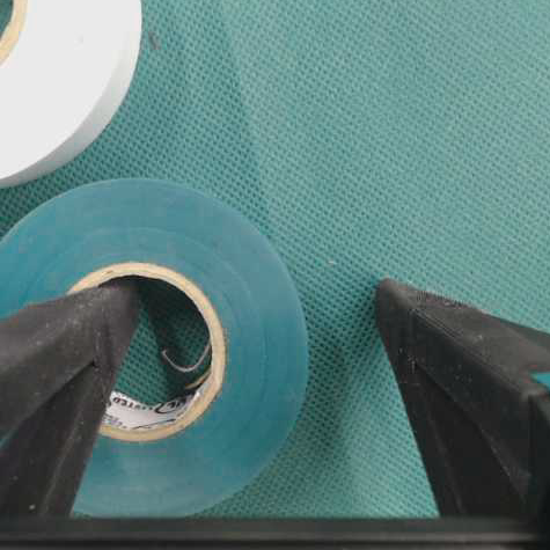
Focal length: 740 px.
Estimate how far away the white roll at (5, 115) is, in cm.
14.3
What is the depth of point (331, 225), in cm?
16.0
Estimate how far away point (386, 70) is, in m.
0.156
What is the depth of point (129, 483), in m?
0.149
